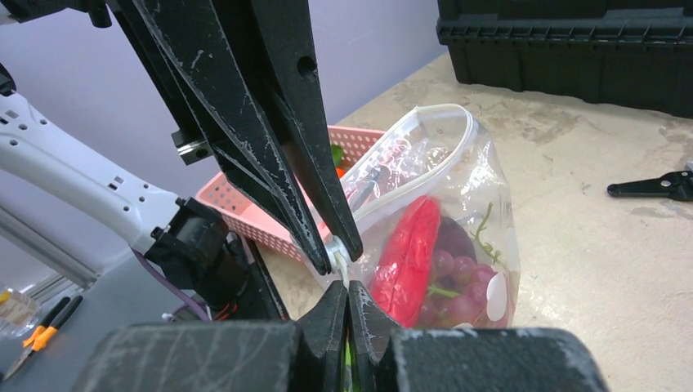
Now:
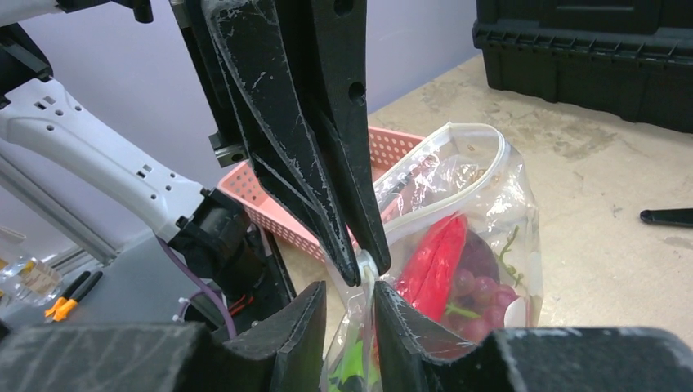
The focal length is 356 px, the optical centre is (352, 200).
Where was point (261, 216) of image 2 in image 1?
[241, 224]
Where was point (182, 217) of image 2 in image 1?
[157, 228]
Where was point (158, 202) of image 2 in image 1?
[132, 213]
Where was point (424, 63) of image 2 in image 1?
[394, 64]
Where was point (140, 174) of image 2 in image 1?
[112, 186]
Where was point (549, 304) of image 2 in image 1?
[527, 282]
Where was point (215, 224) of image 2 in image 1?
[191, 234]
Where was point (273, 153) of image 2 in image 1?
[227, 140]
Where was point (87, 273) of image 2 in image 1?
[66, 299]
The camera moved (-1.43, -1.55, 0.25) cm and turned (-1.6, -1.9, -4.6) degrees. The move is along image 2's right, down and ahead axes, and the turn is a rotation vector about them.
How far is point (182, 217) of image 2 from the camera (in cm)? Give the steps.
Match in image 1: (157, 228)
Lens distortion: small
Corrected for the turn = (157, 228) rotated by (1.6, 1.9, 4.6) degrees = (171, 203)
Disparity in y = 203 - 217 = -14 px
Pixels from centre = 203 - 200 = 3 px
Depth = (focal length * move down - pixels from centre * move ahead) / disparity = (356 * (-1.55) - 3 * 0.25) / (-14) = (-551.8 - 0.75) / (-14) = -552.55 / (-14) = 39.5 cm
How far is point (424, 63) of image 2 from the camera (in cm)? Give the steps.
Match in image 1: (394, 64)
Lens distortion: small
Corrected for the turn = (394, 64) rotated by (1.6, 1.9, 4.6) degrees = (418, 56)
Disparity in y = 56 - 63 = -7 px, too small to triangulate
Depth ≈ 76.7 cm
